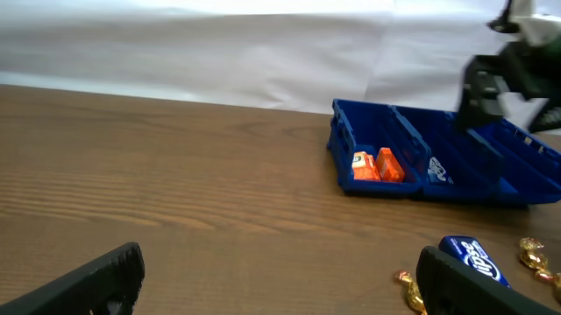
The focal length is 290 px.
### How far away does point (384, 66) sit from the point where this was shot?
0.560 meters

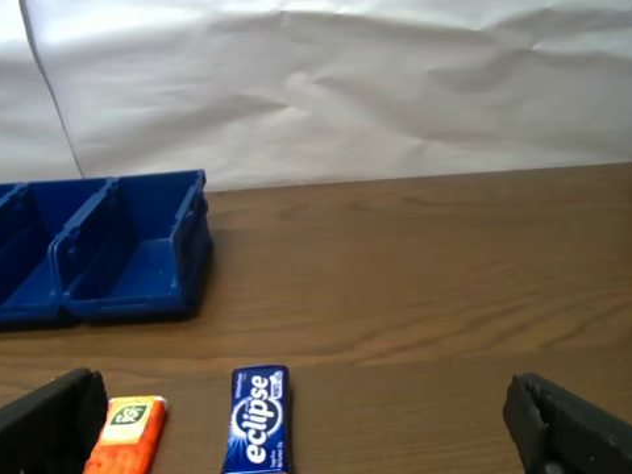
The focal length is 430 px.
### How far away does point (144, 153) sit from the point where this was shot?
0.575 meters

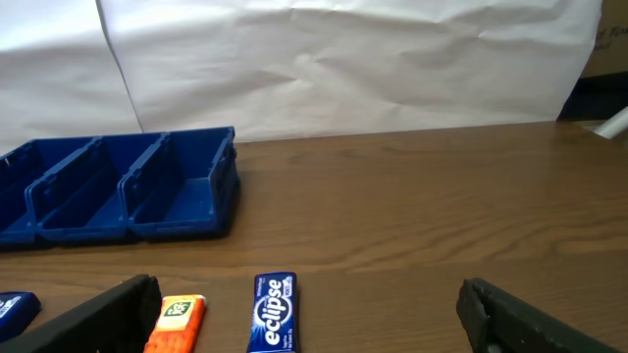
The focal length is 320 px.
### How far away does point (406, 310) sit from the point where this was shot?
0.282 meters

